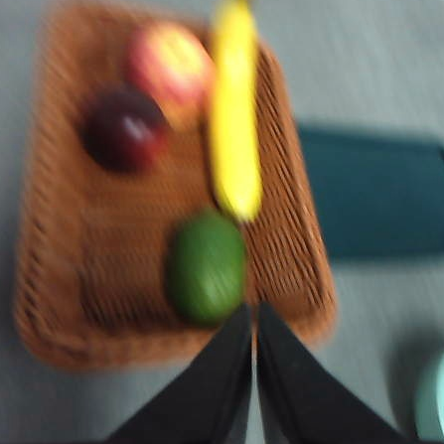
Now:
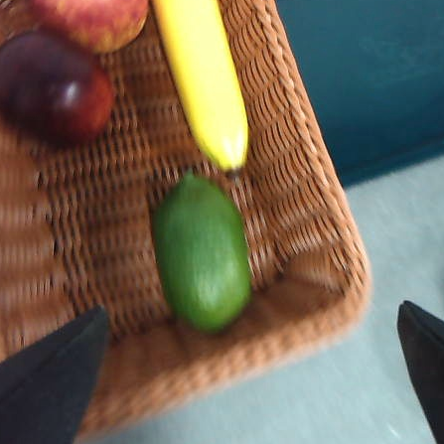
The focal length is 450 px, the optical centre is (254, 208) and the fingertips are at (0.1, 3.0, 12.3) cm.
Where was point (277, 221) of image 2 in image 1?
[265, 267]
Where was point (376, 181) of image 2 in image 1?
[345, 278]
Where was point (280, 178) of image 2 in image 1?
[275, 235]
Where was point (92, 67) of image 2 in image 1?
[160, 119]
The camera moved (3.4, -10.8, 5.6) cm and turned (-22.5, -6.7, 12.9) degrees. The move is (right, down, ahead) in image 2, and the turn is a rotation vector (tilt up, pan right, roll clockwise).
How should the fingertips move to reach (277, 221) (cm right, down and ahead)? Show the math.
Same point in image 1: (265, 267)
Lens distortion: small
Without the rotation = (265, 267) rotated by (22.5, 6.7, -12.9) degrees = (312, 78)
Disparity in y = 78 − 221 = -143 px
Pixels from centre = 78 − 208 = -130 px
Depth = (focal length × move down − pixels from centre × move ahead) / disparity = (450 × (-10.8) − (-130) × 5.6) / (-143) = (-4860 − (-728)) / (-143) = -4132 / (-143) = 28.9 cm
Right of the camera = (x − centre x) × depth / focal length = (277 − 254) × 28.9 / 450 = 1.5 cm
Down from the camera = (y − centre y) × depth / focal length = (221 − 208) × 28.9 / 450 = 0.8 cm
Offset = (right, down, depth) − fingertips = (1.5, 0.8, 28.9) − (0.1, 3.0, 12.3) = (1.4, -2.2, 16.6) cm
Between the fingers? no
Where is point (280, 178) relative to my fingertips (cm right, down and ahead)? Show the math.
Same point in image 1: (275, 235)
Lens distortion: small
Without the rotation = (275, 235) rotated by (22.5, 6.7, -12.9) degrees = (316, 41)
Disparity in y = 41 − 178 = -137 px
Pixels from centre = 41 − 208 = -167 px
Depth = (focal length × move down − pixels from centre × move ahead) / disparity = (450 × (-10.8) − (-167) × 5.6) / (-137) = (-4860 − (-935.2)) / (-137) = -3924.8 / (-137) = 28.6 cm
Right of the camera = (x − centre x) × depth / focal length = (280 − 254) × 28.6 / 450 = 1.7 cm
Down from the camera = (y − centre y) × depth / focal length = (178 − 208) × 28.6 / 450 = -1.9 cm
Offset = (right, down, depth) − fingertips = (1.7, -1.9, 28.6) − (0.1, 3.0, 12.3) = (1.6, -4.9, 16.3) cm
Between the fingers? no
